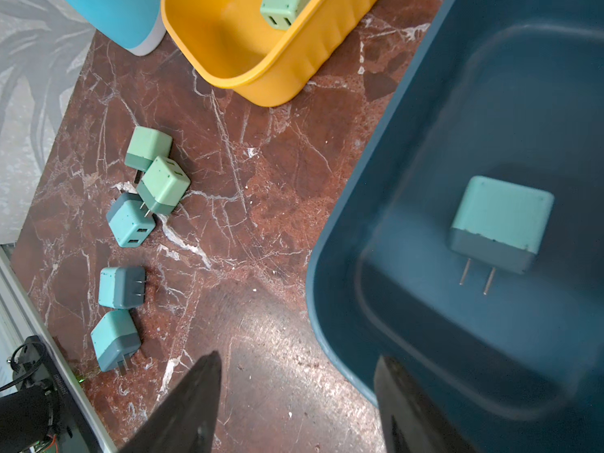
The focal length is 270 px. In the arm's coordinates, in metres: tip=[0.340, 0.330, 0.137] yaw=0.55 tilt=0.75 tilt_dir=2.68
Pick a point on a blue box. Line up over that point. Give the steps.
Blue box: at (122, 281)
Going straight down, the gripper lands at: (369, 310)
Gap right in the image ≈ -0.255 m
Gap up in the image ≈ 0.009 m
Image right, in the arm's axes = (cos(yaw), sin(yaw)) = (cos(0.55), sin(0.55)) = (0.853, 0.523)
Image up, in the arm's axes = (-sin(yaw), cos(yaw)) = (-0.523, 0.853)
Move = gap right · image right + gap up · image up = -0.255 · (0.853, 0.523) + 0.009 · (-0.523, 0.853) = (-0.222, -0.126) m
Target = tip + move = (0.340, 0.330) + (-0.222, -0.126) = (0.118, 0.204) m
Distance to move = √((-0.222)² + (-0.126)²) = 0.255 m
Lined up to begin with (within 0.02 m)? 0.255 ≥ 0.02, so no
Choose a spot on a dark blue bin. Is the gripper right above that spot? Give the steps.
Dark blue bin: at (544, 95)
Going straight down, the gripper lands at: (369, 310)
Gap right in the image ≈ 0.113 m
Gap up in the image ≈ 0.130 m
Image right, in the arm's axes = (cos(yaw), sin(yaw)) = (cos(0.55), sin(0.55)) = (0.853, 0.523)
Image up, in the arm's axes = (-sin(yaw), cos(yaw)) = (-0.523, 0.853)
Move = gap right · image right + gap up · image up = 0.113 · (0.853, 0.523) + 0.130 · (-0.523, 0.853) = (0.028, 0.170) m
Target = tip + move = (0.340, 0.330) + (0.028, 0.170) = (0.368, 0.500) m
Distance to move = √(0.028² + 0.170²) = 0.172 m
Lined up (within 0.02 m)? 0.172 ≥ 0.02, so no
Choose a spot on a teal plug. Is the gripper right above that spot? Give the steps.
Teal plug: at (498, 227)
Going straight down, the gripper lands at: (369, 310)
Gap right in the image ≈ 0.078 m
Gap up in the image ≈ 0.052 m
Image right, in the arm's axes = (cos(yaw), sin(yaw)) = (cos(0.55), sin(0.55)) = (0.853, 0.523)
Image up, in the arm's axes = (-sin(yaw), cos(yaw)) = (-0.523, 0.853)
Move = gap right · image right + gap up · image up = 0.078 · (0.853, 0.523) + 0.052 · (-0.523, 0.853) = (0.039, 0.085) m
Target = tip + move = (0.340, 0.330) + (0.039, 0.085) = (0.379, 0.415) m
Distance to move = √(0.039² + 0.085²) = 0.094 m
Lined up (within 0.02 m)? 0.094 ≥ 0.02, so no
